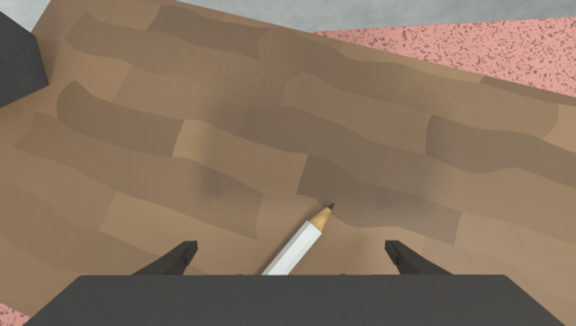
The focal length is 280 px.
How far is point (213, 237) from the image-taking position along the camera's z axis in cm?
17.2

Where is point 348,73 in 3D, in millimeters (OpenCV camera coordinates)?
(40, -61, 191)

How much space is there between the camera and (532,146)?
0.169 metres

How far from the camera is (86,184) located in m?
0.188

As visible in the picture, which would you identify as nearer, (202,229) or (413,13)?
(202,229)

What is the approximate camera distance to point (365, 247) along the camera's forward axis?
0.164 m

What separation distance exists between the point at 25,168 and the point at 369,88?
23.9 centimetres

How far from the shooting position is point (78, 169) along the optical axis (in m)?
0.191

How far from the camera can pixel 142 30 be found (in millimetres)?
214

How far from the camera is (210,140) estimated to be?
0.188 meters

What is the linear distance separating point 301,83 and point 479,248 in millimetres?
145

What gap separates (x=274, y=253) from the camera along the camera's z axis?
6.58 inches

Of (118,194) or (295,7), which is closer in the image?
(118,194)

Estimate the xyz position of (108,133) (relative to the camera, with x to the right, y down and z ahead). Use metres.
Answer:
(-0.124, -0.020, 0.196)

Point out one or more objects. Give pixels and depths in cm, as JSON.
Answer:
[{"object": "pencil", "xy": [299, 244], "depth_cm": 15.7}]

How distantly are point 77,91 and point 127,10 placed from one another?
0.073m

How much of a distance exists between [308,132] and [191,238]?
9.8 cm

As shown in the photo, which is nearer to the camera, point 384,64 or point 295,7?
point 384,64
